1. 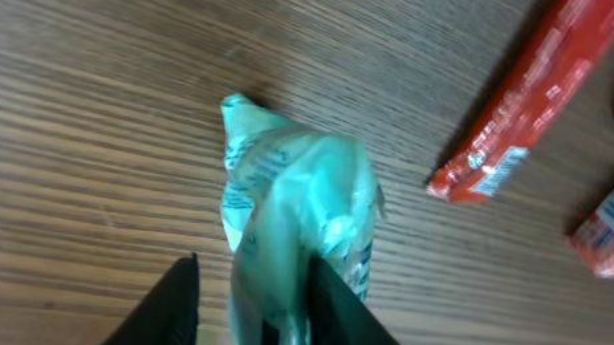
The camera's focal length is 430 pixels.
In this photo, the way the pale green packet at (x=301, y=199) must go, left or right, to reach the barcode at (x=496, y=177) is right.
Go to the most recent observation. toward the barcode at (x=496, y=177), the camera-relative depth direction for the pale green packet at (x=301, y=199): farther
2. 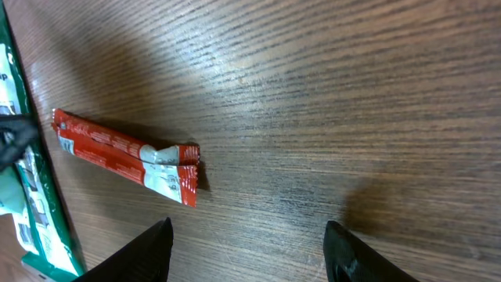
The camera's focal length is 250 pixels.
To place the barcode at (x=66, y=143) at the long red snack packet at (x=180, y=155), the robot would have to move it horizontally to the right in the image.
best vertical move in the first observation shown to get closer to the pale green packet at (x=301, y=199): up
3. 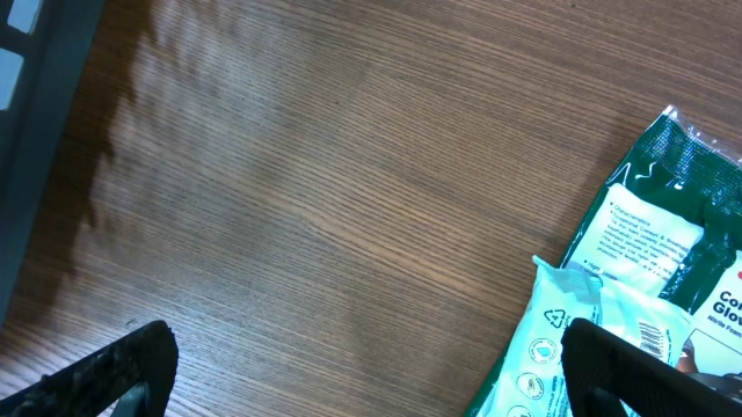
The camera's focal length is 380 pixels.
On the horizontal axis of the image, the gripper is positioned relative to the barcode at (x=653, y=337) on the left.
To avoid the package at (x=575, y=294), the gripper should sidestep left.
